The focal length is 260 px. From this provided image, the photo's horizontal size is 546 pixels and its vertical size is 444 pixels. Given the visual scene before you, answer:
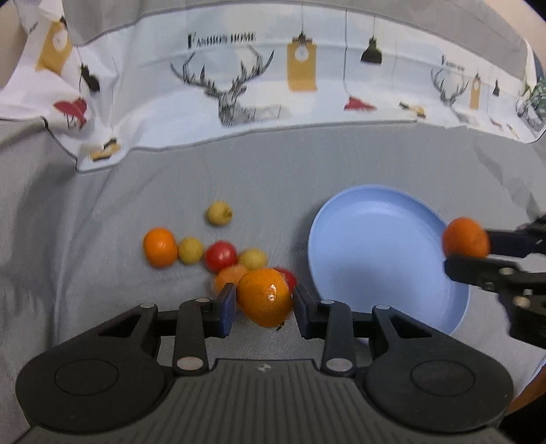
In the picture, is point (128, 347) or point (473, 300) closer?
point (128, 347)

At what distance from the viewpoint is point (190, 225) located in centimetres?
27.5

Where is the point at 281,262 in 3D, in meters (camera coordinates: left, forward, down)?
(-0.015, 0.258, 0.034)

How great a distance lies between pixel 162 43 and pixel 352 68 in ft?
1.27

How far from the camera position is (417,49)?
1.385 ft

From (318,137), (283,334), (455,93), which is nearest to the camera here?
(283,334)

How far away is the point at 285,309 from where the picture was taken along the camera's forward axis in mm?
144

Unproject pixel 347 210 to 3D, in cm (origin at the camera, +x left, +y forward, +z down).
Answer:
(-9.4, 28.3, -2.1)

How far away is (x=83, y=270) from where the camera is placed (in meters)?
0.23

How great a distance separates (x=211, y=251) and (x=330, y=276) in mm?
119

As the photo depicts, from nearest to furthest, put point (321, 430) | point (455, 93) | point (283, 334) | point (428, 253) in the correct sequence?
point (321, 430) < point (283, 334) < point (428, 253) < point (455, 93)

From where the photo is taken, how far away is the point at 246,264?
0.23 meters

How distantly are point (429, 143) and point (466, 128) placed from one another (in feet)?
0.78

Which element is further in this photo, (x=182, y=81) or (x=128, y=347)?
(x=182, y=81)

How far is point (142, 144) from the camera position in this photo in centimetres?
33.6

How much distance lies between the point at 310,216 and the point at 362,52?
0.42 m

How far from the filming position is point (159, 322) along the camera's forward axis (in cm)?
8.7

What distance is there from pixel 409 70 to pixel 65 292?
0.78 metres

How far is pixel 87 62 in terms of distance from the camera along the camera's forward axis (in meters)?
0.28

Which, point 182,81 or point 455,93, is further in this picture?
point 455,93

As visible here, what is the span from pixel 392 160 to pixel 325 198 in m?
0.16

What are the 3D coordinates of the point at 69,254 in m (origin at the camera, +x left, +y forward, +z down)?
(0.244, 0.243, 0.033)

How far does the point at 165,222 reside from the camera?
27.2 cm
